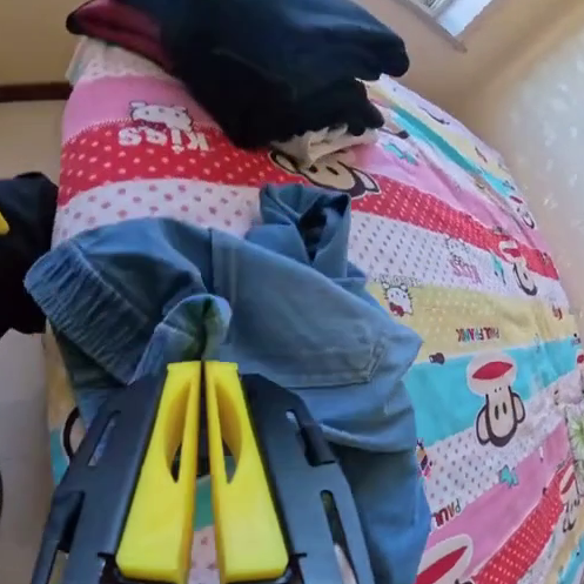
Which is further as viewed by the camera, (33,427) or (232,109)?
(33,427)

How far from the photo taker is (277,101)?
41.6cm

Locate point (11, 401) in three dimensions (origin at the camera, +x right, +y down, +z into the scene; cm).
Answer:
(-77.5, 27.3, 64.8)

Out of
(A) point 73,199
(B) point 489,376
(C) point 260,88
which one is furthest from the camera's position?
(B) point 489,376

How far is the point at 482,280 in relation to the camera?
669 mm

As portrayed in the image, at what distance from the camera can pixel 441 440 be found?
0.421m

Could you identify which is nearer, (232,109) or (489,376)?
(232,109)

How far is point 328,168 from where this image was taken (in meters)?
0.535

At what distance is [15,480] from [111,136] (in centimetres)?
89.5

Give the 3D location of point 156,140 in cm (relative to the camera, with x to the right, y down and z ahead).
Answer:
(-14.6, -18.6, 35.4)

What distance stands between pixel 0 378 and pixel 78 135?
78.0 centimetres

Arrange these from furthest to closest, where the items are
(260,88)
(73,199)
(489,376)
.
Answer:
(489,376) > (260,88) > (73,199)

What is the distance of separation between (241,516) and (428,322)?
1.589 feet

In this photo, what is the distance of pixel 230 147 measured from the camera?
421 mm

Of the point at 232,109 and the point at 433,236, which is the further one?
the point at 433,236

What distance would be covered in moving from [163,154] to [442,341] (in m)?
0.461

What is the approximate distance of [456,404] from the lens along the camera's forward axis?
46.6cm

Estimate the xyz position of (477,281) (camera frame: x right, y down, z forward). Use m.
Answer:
(0.385, -0.038, 0.652)

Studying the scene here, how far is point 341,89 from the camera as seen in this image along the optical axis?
1.515 ft

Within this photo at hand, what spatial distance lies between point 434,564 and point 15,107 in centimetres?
204.0

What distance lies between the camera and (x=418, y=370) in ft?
1.432

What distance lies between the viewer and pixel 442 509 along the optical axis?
376 millimetres

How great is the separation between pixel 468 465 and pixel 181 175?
559mm
